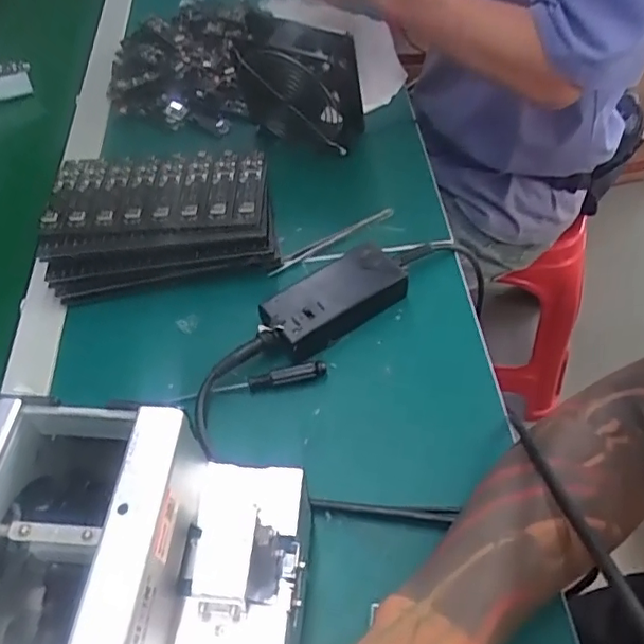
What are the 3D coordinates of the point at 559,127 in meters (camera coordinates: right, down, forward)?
(0.262, -0.214, 0.671)

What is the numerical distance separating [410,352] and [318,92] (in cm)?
26.2

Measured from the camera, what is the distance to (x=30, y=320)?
1.745 feet

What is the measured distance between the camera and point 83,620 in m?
0.244

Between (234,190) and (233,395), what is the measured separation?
18.7 cm

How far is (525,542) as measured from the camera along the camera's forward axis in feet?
1.036

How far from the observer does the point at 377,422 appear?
45.9 cm

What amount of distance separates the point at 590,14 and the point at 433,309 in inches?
11.08

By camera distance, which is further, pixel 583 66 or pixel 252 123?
pixel 252 123

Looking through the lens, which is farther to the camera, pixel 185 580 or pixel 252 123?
pixel 252 123

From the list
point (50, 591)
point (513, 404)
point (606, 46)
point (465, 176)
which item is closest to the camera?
point (50, 591)

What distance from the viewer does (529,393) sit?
114.5 cm

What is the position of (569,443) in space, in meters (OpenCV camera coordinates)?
(0.148, 0.073, 0.365)

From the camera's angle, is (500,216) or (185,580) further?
(500,216)

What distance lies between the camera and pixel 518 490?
344 millimetres

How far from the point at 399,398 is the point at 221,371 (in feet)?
0.455

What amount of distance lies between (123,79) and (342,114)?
282mm

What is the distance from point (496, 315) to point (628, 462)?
98.9 cm

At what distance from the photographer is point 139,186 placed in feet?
1.809

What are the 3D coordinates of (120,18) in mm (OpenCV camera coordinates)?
(-298, -448, 899)

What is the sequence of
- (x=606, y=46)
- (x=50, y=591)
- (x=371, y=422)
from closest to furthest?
(x=50, y=591)
(x=371, y=422)
(x=606, y=46)

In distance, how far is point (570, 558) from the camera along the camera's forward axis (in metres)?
0.322

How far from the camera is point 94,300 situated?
21.02 inches
